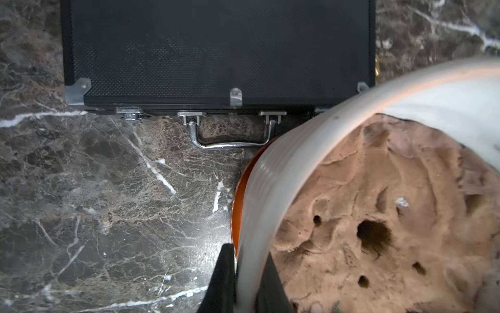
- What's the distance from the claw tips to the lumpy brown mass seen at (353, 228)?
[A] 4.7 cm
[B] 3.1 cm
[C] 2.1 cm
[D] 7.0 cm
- D
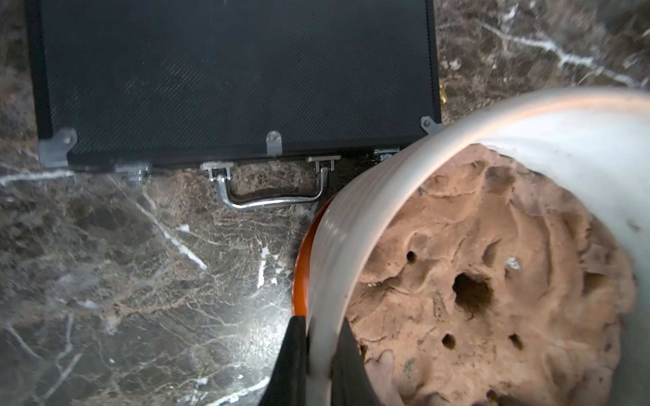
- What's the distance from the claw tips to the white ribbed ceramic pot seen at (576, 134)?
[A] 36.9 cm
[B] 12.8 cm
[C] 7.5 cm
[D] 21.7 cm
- B
